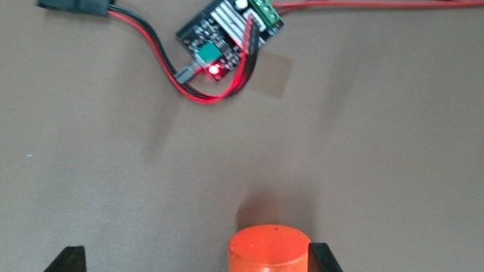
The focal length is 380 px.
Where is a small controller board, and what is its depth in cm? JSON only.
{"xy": [214, 34], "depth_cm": 20.1}
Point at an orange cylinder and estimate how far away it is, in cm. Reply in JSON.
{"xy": [268, 255], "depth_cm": 19.6}
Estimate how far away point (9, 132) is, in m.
0.208
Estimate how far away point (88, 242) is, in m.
0.220
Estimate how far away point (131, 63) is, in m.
0.207
